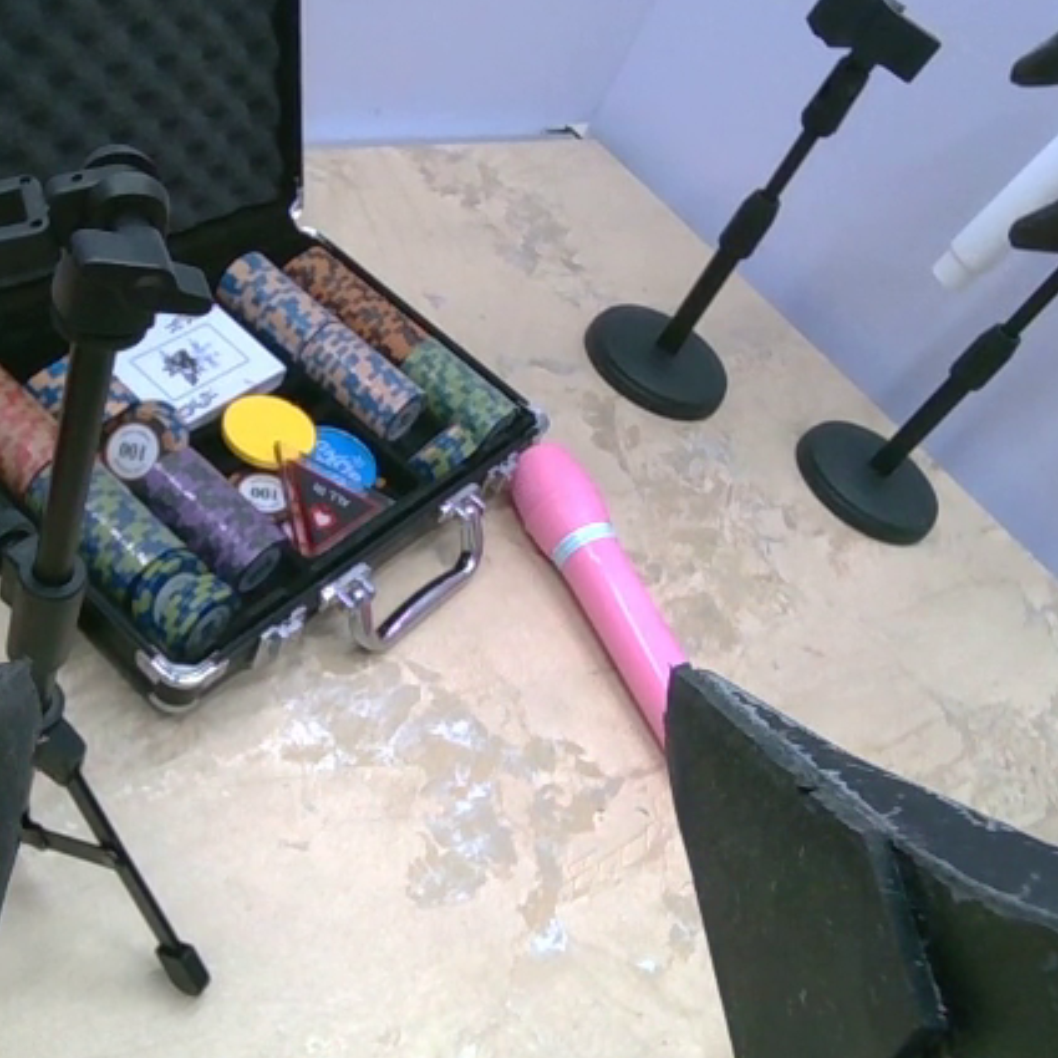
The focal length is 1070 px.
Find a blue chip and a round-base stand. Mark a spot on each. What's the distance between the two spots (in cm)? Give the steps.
Blue chip: pixel (342, 454), depth ≈ 58.1 cm
Round-base stand: pixel (884, 504), depth ≈ 74.6 cm
Offset in the image plane ≈ 37.1 cm
Depth offset = 74.6 - 58.1 = 16.5 cm
Distance = √(offset in the image plane² + depth offset²) = √(37.1² + 16.5²) = 40.6 cm
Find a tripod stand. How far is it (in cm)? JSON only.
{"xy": [123, 280], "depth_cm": 19.7}
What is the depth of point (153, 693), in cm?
44.7
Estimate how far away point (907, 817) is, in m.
0.09
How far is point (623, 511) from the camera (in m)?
0.66
